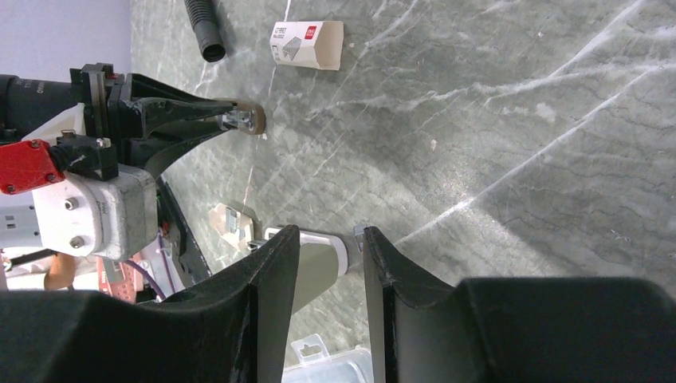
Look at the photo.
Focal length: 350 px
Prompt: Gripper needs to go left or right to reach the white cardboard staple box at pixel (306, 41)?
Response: left

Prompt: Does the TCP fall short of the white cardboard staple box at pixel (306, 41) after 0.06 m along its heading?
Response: yes

